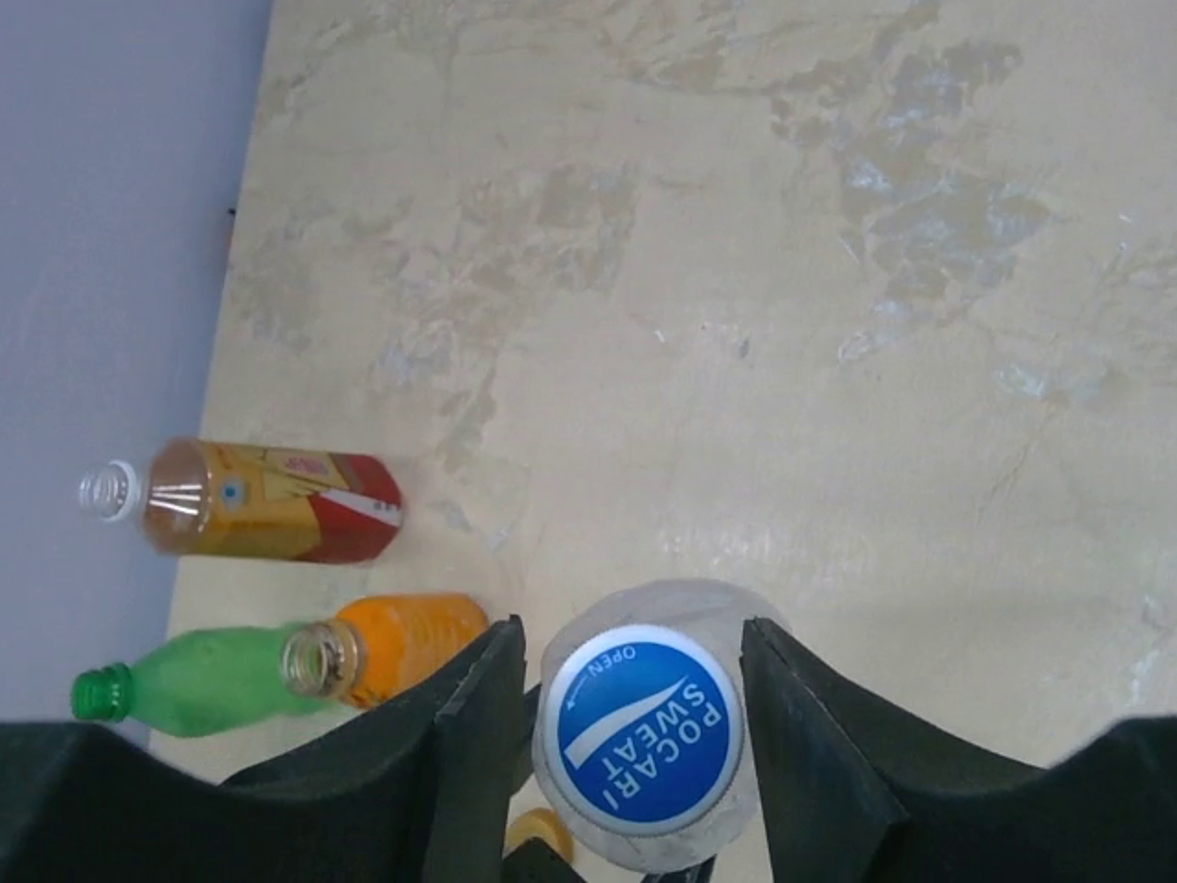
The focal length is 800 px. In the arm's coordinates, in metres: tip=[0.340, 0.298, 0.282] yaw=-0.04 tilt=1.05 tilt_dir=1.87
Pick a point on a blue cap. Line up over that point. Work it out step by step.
Blue cap: at (639, 716)
Spot straight below the gripper: (924, 637)
Gap right in the image ≈ 0.012 m, ignoring height (the point only appears left of the landing spot because of the viewpoint)
Gap up in the image ≈ -0.010 m
Image right, in the arm's axes = (cos(yaw), sin(yaw)) = (cos(-0.04), sin(-0.04)) = (0.999, -0.040)
Image up, in the arm's axes = (-sin(yaw), cos(yaw)) = (0.040, 0.999)
Move = gap right * image right + gap up * image up = 0.012 * (0.999, -0.040) + (-0.010) * (0.040, 0.999) = (0.012, -0.010) m
Target = tip + move = (0.340, 0.298) + (0.012, -0.010) = (0.352, 0.288) m
Length of the move = sqrt(0.012^2 + (-0.010)^2) = 0.016 m
Lined up before moving (within 0.02 m)? 0.016 < 0.02, so yes
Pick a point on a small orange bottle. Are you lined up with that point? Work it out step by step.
Small orange bottle: at (363, 653)
Spot straight below the gripper: (924, 637)
Gap right in the image ≈ -0.260 m
Gap up in the image ≈ -0.006 m
Image right, in the arm's axes = (cos(yaw), sin(yaw)) = (cos(-0.04), sin(-0.04)) = (0.999, -0.040)
Image up, in the arm's axes = (-sin(yaw), cos(yaw)) = (0.040, 0.999)
Move = gap right * image right + gap up * image up = -0.260 * (0.999, -0.040) + (-0.006) * (0.040, 0.999) = (-0.260, 0.004) m
Target = tip + move = (0.340, 0.298) + (-0.260, 0.004) = (0.080, 0.302) m
Length of the move = sqrt((-0.260)^2 + 0.004^2) = 0.260 m
Lined up (within 0.02 m)? 0.260 >= 0.02, so no
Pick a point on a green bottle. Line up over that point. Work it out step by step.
Green bottle: at (199, 688)
Spot straight below the gripper: (924, 637)
Gap right in the image ≈ -0.374 m
Gap up in the image ≈ -0.027 m
Image right, in the arm's axes = (cos(yaw), sin(yaw)) = (cos(-0.04), sin(-0.04)) = (0.999, -0.040)
Image up, in the arm's axes = (-sin(yaw), cos(yaw)) = (0.040, 0.999)
Move = gap right * image right + gap up * image up = -0.374 * (0.999, -0.040) + (-0.027) * (0.040, 0.999) = (-0.375, -0.012) m
Target = tip + move = (0.340, 0.298) + (-0.375, -0.012) = (-0.035, 0.286) m
Length of the move = sqrt((-0.375)^2 + (-0.012)^2) = 0.375 m
Lined up before moving (within 0.02 m)? 0.375 >= 0.02, so no
